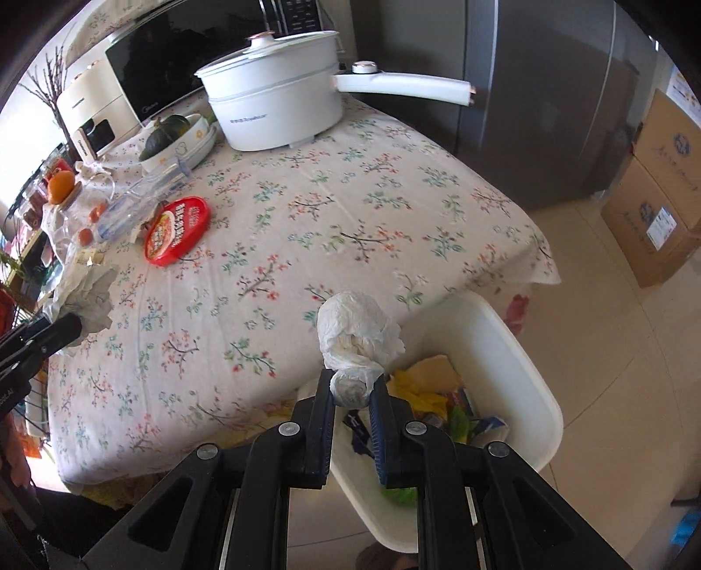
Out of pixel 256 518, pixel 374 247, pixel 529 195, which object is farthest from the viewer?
pixel 529 195

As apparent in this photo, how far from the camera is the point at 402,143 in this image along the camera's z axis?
0.344 m

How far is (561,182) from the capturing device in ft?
1.755

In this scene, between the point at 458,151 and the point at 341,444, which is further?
the point at 458,151

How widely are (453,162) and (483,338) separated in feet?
0.773

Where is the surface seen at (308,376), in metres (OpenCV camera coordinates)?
(-0.036, 0.056, 0.215)

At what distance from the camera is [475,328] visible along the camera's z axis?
0.967 ft

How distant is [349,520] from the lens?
1.284 feet

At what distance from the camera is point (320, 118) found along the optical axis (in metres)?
0.341

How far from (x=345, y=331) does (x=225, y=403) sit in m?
0.155

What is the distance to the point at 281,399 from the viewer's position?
8.79 inches

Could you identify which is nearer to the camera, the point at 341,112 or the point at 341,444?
the point at 341,444

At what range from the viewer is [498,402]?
30.7 centimetres

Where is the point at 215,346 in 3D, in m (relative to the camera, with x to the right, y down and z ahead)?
(-0.127, 0.035, 0.226)

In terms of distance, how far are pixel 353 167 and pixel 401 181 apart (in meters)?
0.070

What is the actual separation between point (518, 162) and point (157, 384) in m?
0.713

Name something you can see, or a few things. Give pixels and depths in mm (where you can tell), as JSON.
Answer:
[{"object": "grey fridge", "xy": [547, 88]}, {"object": "white trash bin", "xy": [517, 350], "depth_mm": 242}]

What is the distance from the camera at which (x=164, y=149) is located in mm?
318
